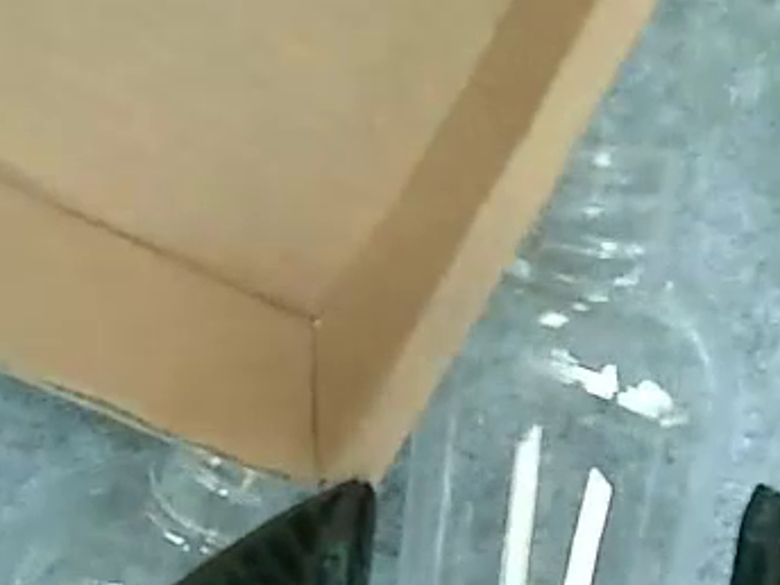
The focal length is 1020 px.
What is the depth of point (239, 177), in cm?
14.4
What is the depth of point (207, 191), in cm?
14.4
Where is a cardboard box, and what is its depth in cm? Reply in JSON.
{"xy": [175, 94], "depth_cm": 14.0}
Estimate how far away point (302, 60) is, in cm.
13.8
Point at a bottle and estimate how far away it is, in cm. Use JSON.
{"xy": [567, 443], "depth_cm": 16.0}
